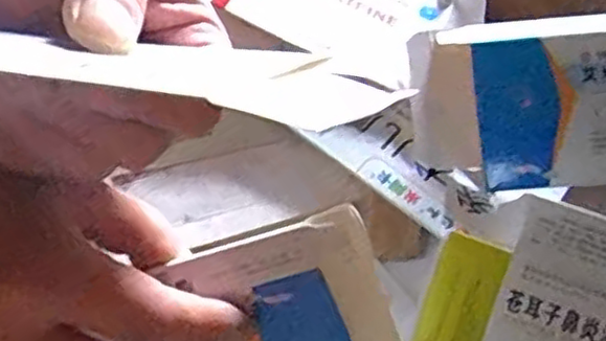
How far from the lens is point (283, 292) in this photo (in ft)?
0.949

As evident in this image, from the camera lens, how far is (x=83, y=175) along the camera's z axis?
0.852 feet

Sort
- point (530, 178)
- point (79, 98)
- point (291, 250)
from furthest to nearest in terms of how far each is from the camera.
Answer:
point (530, 178)
point (291, 250)
point (79, 98)

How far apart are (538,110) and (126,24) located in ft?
0.617

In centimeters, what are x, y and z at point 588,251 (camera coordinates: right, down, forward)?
(11.6, 3.3, 29.6)

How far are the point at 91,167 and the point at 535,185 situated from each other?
18.4cm

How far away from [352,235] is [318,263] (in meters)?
0.016

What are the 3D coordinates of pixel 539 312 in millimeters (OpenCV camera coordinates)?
(97, 58, 300)

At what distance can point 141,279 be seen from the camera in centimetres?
26.2

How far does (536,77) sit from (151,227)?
0.177 metres

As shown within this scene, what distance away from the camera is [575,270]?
29.7 centimetres

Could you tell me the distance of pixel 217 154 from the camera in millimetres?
346

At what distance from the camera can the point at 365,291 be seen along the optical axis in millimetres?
288

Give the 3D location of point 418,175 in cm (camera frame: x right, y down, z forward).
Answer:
(5.2, 0.2, 33.5)

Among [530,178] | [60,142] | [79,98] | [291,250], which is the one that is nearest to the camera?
[79,98]

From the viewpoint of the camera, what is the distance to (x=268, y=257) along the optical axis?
0.289 m

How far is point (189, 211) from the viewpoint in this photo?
1.093 ft

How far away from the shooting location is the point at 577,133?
32.0cm

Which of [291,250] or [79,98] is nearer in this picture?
[79,98]

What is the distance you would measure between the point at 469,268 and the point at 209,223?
4.46 inches

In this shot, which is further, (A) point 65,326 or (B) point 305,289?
(B) point 305,289

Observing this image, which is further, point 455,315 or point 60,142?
point 455,315

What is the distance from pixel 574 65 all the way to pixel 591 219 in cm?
7.4
